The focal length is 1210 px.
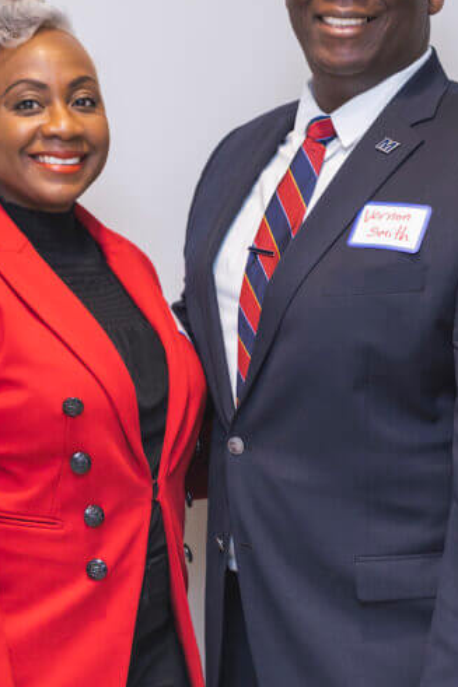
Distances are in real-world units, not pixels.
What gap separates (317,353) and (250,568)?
33cm

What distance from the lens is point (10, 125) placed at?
65.8 inches

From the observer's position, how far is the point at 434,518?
5.32ft

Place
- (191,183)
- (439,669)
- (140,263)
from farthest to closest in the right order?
1. (191,183)
2. (140,263)
3. (439,669)

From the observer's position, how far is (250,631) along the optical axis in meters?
1.72

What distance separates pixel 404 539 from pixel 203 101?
1.01 m

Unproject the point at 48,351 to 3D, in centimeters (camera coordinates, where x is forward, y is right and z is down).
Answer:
(161, -24, 1)

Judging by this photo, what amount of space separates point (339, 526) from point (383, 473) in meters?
0.10

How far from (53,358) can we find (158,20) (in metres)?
0.90

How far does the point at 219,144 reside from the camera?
212cm

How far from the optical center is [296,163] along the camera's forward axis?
180 centimetres

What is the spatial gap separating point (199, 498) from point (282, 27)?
0.88 meters

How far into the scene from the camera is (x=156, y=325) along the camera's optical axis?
180 cm

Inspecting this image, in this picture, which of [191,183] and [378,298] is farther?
[191,183]

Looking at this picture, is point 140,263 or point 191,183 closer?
point 140,263

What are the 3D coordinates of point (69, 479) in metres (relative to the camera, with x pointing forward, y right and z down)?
(1.62, -0.21, 0.18)

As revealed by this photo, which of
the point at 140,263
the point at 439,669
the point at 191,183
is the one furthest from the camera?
the point at 191,183

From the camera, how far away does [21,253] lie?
1677 millimetres

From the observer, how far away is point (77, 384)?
1.61 metres

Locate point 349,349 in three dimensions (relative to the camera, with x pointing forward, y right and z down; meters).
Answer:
(1.60, 0.16, 0.01)

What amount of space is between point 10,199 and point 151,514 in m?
0.50

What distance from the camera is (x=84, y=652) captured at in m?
1.63
